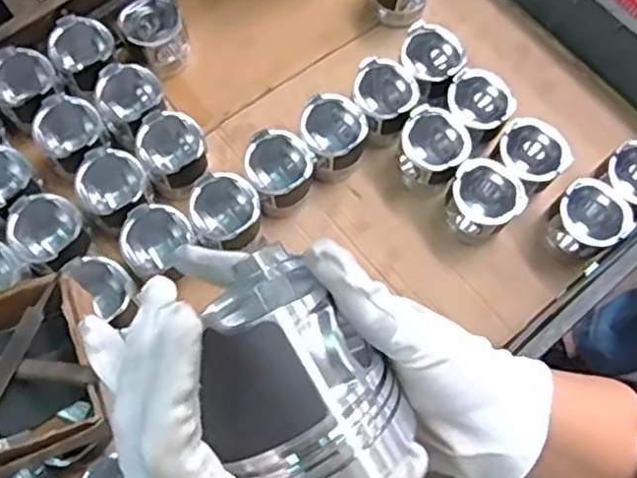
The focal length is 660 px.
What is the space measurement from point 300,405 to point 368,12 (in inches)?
32.43

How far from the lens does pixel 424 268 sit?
0.86 meters

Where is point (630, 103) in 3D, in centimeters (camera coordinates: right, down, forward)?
(45.3, -19.6, 96.1)

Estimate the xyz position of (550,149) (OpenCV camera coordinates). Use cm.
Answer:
(29.4, -11.3, 84.1)

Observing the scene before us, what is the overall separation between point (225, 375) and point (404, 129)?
2.053 feet

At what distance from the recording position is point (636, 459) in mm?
296

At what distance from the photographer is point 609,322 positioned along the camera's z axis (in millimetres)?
1347

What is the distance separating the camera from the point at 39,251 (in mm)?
762

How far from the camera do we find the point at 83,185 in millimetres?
778

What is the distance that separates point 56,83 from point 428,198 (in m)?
0.51

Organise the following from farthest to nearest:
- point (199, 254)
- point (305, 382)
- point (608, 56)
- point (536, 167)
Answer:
point (608, 56), point (536, 167), point (199, 254), point (305, 382)

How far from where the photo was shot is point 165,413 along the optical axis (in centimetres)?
20.1

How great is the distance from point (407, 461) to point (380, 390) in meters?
0.03

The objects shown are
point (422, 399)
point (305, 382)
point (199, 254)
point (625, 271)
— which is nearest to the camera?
point (305, 382)

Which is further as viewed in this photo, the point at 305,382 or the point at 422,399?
the point at 422,399

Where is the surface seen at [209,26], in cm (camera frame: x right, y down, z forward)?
(-15.5, -30.3, 93.0)

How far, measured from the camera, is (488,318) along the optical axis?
85.3 cm

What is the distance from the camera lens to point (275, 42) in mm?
924

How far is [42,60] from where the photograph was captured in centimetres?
83.8

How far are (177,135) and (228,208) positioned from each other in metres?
0.11

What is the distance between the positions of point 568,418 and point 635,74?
0.77 m

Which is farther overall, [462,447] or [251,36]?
[251,36]

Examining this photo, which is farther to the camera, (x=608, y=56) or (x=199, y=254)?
(x=608, y=56)
